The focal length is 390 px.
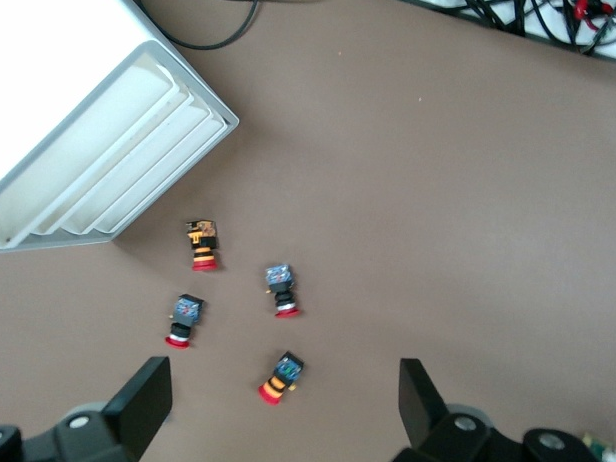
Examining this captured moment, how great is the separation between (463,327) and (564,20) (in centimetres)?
47.3

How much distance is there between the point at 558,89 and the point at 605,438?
52.6 cm

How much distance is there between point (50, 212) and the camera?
42.9 cm

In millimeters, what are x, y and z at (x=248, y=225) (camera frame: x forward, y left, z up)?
(608, 93, 9)

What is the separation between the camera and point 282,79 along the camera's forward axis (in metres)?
0.60

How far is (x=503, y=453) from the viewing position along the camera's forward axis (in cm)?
9.8

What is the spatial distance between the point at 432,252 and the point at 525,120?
0.781 ft

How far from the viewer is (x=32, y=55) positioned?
330 millimetres

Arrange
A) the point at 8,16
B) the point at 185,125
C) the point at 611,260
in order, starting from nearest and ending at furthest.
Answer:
the point at 8,16, the point at 185,125, the point at 611,260

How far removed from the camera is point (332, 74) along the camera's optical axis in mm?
590

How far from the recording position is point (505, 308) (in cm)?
58.1

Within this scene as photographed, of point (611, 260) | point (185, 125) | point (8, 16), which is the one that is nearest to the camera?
point (8, 16)

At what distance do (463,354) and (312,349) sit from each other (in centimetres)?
23.2

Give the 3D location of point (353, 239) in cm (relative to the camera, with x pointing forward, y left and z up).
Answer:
(59.6, -7.0, -1.3)

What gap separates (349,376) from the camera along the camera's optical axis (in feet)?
1.98

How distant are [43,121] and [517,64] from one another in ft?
1.99

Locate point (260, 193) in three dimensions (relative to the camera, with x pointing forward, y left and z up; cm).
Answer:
(60.5, 7.4, 5.8)

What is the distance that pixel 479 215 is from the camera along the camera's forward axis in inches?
22.83

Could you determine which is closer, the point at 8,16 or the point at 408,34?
the point at 8,16

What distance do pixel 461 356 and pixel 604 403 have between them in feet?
0.72

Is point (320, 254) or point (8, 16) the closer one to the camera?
point (8, 16)

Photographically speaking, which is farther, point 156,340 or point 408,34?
point 156,340

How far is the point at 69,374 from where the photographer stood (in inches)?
25.20
